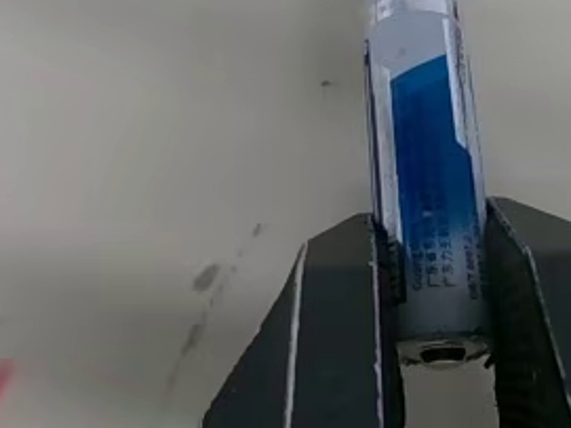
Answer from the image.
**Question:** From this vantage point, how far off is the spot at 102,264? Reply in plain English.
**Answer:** From the lens, the spot at 102,264 is about 122 millimetres away.

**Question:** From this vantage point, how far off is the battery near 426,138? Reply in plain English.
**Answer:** From the lens, the battery near 426,138 is about 95 millimetres away.

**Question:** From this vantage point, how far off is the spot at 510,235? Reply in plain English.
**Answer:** From the lens, the spot at 510,235 is about 83 millimetres away.

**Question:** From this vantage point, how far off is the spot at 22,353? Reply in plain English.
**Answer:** From the lens, the spot at 22,353 is about 118 millimetres away.

